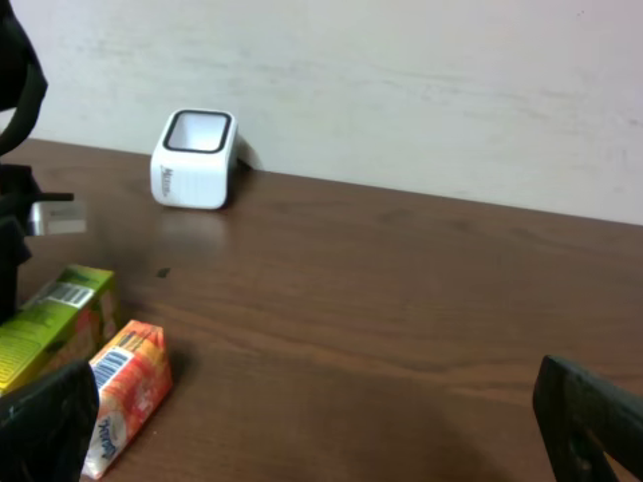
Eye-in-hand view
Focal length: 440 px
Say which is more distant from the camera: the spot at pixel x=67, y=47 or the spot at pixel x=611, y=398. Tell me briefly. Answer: The spot at pixel x=67, y=47 lies farther out.
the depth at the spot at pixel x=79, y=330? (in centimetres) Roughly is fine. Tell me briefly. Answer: Roughly 27 centimetres from the viewpoint.
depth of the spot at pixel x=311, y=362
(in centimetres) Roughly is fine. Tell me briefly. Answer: Around 32 centimetres.
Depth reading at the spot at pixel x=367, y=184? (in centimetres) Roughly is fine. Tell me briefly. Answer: I'd estimate 61 centimetres.
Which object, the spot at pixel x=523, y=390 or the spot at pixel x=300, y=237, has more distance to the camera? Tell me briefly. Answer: The spot at pixel x=300, y=237, it's more distant.
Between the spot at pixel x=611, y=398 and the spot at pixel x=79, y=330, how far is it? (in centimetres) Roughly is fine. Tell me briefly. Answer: Around 28 centimetres, point to point.
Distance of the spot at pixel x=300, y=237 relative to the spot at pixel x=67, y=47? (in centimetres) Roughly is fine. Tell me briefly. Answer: Around 43 centimetres.
